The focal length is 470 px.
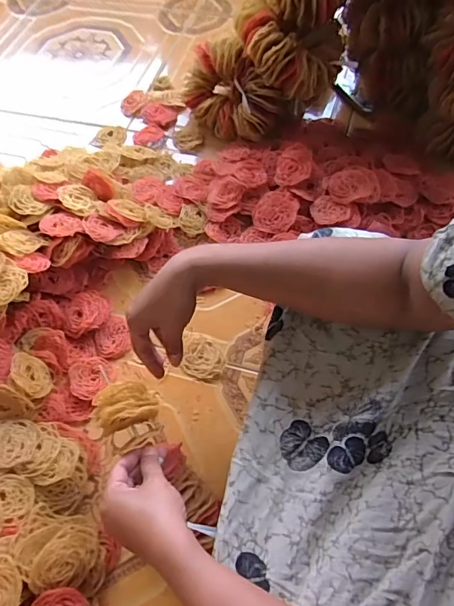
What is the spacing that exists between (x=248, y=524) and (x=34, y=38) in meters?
1.128

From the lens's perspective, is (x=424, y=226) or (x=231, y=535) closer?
(x=231, y=535)

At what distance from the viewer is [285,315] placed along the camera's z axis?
19.80 inches

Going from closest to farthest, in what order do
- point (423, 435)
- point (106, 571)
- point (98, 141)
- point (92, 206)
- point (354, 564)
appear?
1. point (354, 564)
2. point (423, 435)
3. point (106, 571)
4. point (92, 206)
5. point (98, 141)

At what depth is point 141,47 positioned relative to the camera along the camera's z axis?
1.034 metres

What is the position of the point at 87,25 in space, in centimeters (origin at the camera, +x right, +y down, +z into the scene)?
(-32.0, -63.7, 107.3)

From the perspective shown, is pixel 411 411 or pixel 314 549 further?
pixel 411 411

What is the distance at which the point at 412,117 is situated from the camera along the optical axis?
847 mm

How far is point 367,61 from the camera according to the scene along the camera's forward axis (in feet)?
2.567

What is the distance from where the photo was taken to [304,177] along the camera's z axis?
715 mm

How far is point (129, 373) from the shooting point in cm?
63.9

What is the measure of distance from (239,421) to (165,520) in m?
0.207

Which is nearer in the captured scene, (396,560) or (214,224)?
(396,560)

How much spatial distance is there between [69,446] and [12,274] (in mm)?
230

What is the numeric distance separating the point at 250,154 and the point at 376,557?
0.610 m

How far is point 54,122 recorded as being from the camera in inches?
35.45

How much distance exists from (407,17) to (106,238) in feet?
1.842

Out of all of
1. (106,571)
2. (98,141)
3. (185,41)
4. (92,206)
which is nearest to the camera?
(106,571)

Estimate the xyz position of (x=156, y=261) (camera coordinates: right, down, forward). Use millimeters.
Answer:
(-109, -64, 717)

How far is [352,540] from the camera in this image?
0.399 m

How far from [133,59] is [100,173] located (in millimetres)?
432

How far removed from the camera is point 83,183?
72.9 centimetres

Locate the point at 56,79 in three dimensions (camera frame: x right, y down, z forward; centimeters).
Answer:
(-35.1, -46.2, 96.3)
